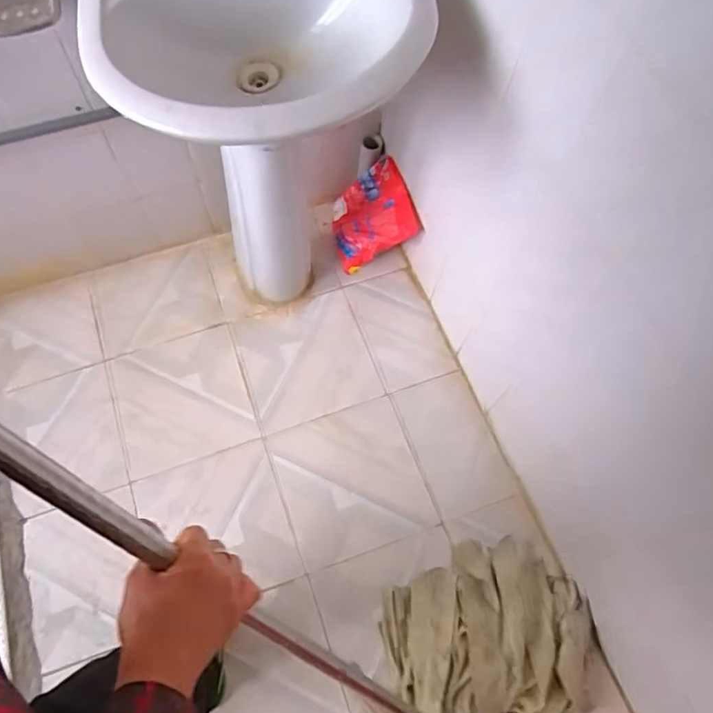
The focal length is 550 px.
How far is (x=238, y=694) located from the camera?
3.429 feet

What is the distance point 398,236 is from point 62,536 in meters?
0.993

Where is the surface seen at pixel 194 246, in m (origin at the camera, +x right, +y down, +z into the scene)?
(-0.422, -0.286, 1.387)

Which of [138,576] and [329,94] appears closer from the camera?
[138,576]

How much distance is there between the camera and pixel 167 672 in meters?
0.367

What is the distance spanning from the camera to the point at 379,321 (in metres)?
1.346

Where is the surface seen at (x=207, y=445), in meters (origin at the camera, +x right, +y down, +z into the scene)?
(-0.335, 0.197, 1.212)

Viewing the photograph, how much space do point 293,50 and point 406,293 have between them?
2.214 feet

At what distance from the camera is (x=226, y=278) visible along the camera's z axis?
4.440 feet

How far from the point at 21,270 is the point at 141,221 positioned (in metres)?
0.339

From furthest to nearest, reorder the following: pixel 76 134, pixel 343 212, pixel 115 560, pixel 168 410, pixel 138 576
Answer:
pixel 343 212, pixel 168 410, pixel 115 560, pixel 76 134, pixel 138 576

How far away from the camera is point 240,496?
3.832 feet

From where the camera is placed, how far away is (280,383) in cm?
128.0

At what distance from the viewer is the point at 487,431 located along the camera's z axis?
4.061 ft

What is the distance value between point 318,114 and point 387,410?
2.465ft

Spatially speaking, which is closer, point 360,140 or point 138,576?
point 138,576

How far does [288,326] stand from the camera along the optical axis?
1.327 meters

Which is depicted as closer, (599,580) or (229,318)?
(599,580)

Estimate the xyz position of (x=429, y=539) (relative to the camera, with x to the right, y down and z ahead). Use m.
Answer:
(0.148, 0.375, 1.154)

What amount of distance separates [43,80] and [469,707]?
1.319 meters

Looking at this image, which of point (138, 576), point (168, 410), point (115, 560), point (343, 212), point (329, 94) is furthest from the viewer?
point (343, 212)

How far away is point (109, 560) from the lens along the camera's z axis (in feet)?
3.702

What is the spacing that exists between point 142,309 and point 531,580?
1.062 meters
